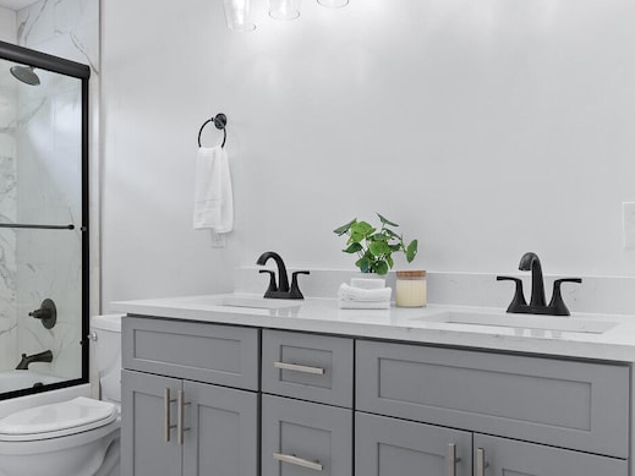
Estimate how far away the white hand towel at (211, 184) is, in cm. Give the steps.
Opposite edges: (214, 146), (214, 233)
Actual span ≈ 34.8 cm
Apparent span = 233 - 146 = 87 px
Focal length ≈ 620 px
Depth = focal length · actual span / apparent span = 620 · 34.8 / 87 = 248.0 cm
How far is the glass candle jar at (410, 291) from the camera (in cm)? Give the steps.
Opposite edges: (410, 269), (410, 308)
Actual span ≈ 12.0 cm
Apparent span = 308 - 269 = 39 px
Depth = focal length · actual span / apparent span = 620 · 12.0 / 39 = 190.8 cm
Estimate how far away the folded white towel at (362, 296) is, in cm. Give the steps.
Opposite edges: (338, 296), (391, 296)
Actual span ≈ 15.5 cm
Apparent span = 391 - 338 = 53 px
Depth = focal length · actual span / apparent span = 620 · 15.5 / 53 = 181.3 cm
